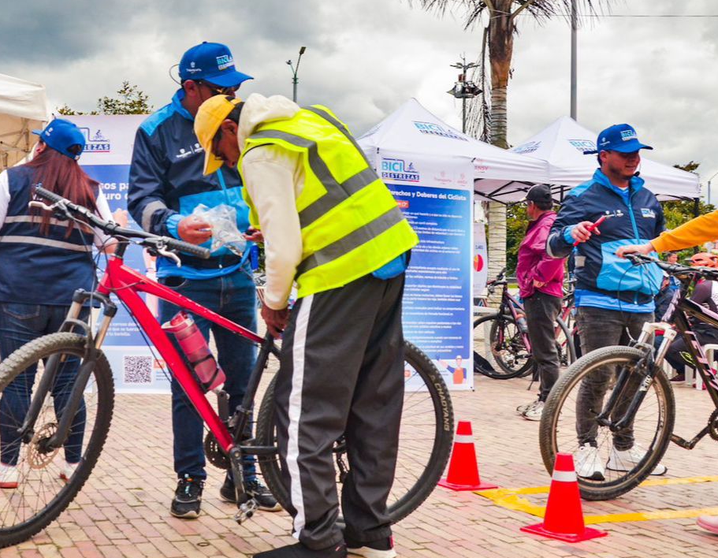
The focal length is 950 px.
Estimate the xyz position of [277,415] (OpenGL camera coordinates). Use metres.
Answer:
(-0.33, -0.55, -3.83)

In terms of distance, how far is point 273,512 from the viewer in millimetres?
4849

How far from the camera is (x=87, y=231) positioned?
176 inches

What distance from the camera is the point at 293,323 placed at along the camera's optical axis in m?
3.81

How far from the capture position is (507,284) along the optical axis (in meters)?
13.0

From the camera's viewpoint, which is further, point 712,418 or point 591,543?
point 712,418

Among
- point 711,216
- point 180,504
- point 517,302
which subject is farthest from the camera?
point 517,302

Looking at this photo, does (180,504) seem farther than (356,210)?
Yes

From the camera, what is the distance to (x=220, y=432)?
421 centimetres

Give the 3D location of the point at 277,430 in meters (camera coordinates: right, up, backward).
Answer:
(-0.33, -0.61, -3.87)

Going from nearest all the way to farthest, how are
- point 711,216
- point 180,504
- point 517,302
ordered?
1. point 180,504
2. point 711,216
3. point 517,302

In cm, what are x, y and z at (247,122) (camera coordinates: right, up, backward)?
(-44, 62, -372)

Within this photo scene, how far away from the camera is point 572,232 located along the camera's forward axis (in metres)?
5.81

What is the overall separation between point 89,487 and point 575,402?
9.01 feet

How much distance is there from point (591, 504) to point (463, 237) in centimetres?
518

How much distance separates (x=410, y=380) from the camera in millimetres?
4403

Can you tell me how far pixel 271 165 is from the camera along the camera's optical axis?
11.9 feet

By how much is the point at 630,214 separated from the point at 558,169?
7.03 metres

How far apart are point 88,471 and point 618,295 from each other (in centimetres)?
337

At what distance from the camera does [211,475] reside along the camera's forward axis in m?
5.69

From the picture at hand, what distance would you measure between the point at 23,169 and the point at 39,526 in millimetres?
1800

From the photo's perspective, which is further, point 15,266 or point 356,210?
point 15,266

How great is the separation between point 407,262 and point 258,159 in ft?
2.51
